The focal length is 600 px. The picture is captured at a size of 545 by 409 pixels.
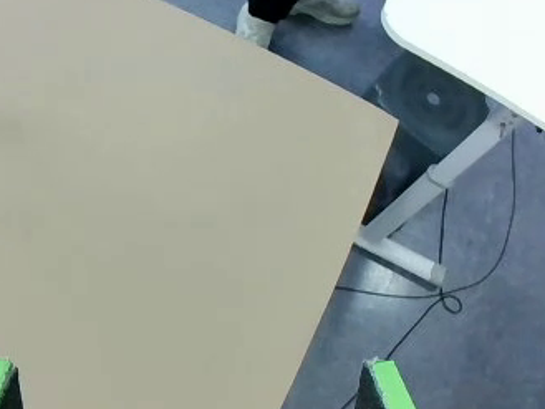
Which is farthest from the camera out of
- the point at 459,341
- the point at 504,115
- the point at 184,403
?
the point at 459,341

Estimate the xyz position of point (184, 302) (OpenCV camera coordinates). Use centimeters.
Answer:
(-9.2, 10.4, 62.9)

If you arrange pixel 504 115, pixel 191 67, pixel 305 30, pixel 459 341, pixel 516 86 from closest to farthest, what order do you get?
1. pixel 191 67
2. pixel 516 86
3. pixel 504 115
4. pixel 459 341
5. pixel 305 30

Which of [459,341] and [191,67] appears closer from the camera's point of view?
[191,67]

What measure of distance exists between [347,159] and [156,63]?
0.872 feet

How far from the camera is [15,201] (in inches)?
24.44

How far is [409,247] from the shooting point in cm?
174.4

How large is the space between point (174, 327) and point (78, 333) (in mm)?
101

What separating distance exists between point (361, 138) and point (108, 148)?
0.32 metres

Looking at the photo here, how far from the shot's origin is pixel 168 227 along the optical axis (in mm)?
655

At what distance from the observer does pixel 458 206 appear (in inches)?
72.22

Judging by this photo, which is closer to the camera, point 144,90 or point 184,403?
point 184,403

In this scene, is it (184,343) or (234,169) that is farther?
(234,169)

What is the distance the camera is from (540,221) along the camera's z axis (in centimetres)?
190.1

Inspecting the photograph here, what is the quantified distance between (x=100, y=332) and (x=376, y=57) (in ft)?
5.28

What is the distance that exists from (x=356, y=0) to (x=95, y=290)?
1732mm

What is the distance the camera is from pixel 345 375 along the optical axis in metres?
1.56

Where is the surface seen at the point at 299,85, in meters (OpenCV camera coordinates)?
(0.036, -0.154, 0.769)

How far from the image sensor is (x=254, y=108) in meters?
0.74

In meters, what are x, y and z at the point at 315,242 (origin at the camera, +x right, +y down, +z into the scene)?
(0.050, 0.044, 0.692)

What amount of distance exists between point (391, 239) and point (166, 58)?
114.8 centimetres

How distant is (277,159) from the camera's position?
0.72 meters

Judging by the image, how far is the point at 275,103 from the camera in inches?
29.46
